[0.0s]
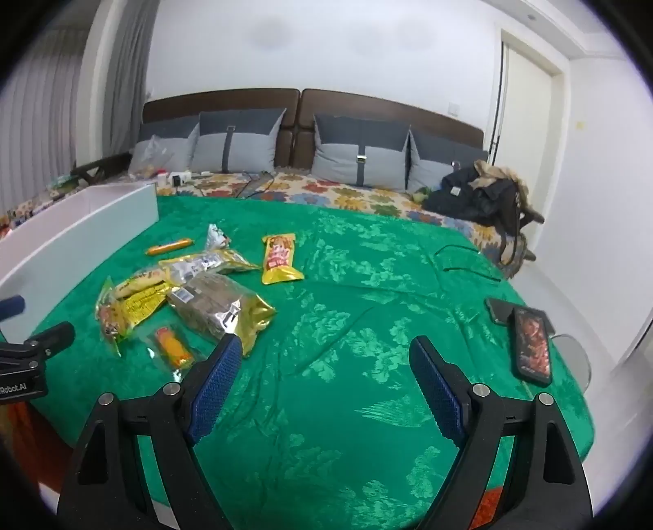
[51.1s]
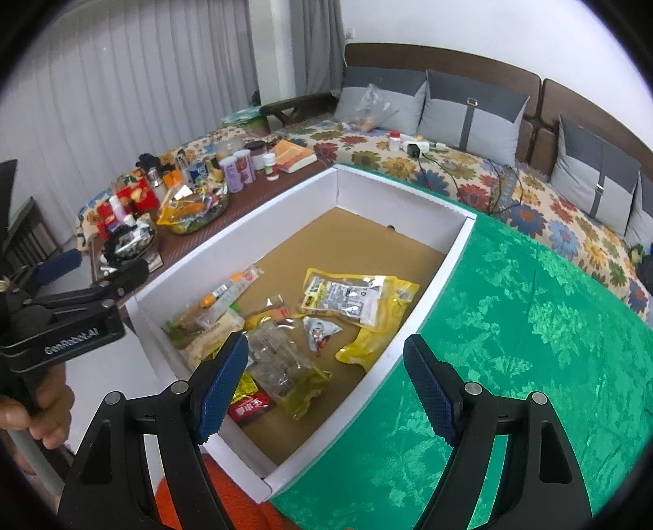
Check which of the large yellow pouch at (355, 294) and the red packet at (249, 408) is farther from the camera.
large yellow pouch

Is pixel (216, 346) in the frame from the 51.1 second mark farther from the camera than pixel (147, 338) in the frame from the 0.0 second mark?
yes

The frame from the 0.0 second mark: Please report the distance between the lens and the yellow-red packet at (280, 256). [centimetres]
40.8

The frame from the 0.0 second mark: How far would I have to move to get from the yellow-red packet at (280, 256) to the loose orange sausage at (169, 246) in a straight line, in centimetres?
22.5

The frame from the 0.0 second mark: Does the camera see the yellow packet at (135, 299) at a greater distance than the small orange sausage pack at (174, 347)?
yes

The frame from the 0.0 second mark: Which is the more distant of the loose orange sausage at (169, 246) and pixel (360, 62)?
pixel (360, 62)

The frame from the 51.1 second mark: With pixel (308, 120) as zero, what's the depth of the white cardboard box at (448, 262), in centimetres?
-114.6

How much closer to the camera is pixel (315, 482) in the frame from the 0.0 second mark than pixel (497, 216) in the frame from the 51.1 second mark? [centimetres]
56.2

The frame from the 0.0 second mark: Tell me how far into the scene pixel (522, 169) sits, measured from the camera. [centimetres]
158.2

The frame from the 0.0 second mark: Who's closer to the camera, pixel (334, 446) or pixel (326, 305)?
pixel (334, 446)

